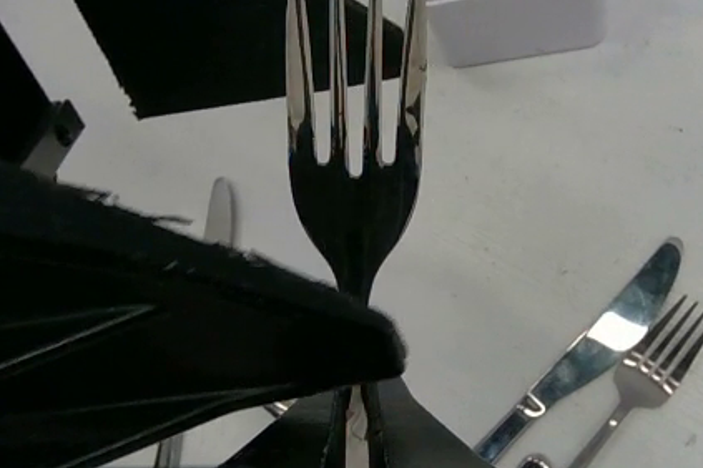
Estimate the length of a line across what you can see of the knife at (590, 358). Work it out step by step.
Actual span ≈ 2.1 cm
Endpoints: (573, 343), (605, 372)
Apparent span = √((605 − 573)² + (372 − 343)²) = 43 px
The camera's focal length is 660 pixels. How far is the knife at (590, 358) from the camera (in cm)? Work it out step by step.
Depth = focal length × actual span / apparent span = 660 × 2.1 / 43 = 32.2 cm
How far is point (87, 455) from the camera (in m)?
0.11
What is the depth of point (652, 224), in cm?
34.0
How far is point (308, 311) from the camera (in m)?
0.09
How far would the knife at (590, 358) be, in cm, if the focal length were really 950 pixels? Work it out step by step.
Depth = focal length × actual span / apparent span = 950 × 2.1 / 43 = 46.4 cm
